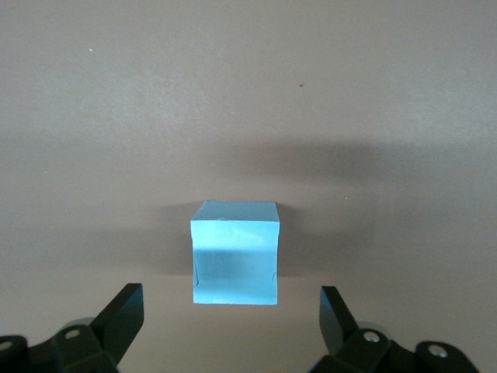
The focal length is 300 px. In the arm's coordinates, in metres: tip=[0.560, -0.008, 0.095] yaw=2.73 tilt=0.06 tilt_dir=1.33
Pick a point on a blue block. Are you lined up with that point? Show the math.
Blue block: at (234, 233)
Spot straight below the gripper: (235, 271)
Gap right in the picture: about 0.000 m
Gap up in the picture: about 0.027 m
Picture right, in the arm's axes = (cos(yaw), sin(yaw)) = (cos(2.73), sin(2.73)) = (-0.916, 0.400)
Picture up, in the arm's axes = (-sin(yaw), cos(yaw)) = (-0.400, -0.916)
Move = gap right * picture right + gap up * picture up = 0.000 * (-0.916, 0.400) + 0.027 * (-0.400, -0.916) = (-0.011, -0.025) m
New position = tip + move = (0.560, -0.008) + (-0.011, -0.025) = (0.549, -0.033) m
Length of the move = sqrt((-0.011)^2 + (-0.025)^2) = 0.027 m
Lined up (within 0.02 m)? 0.027 >= 0.02, so no
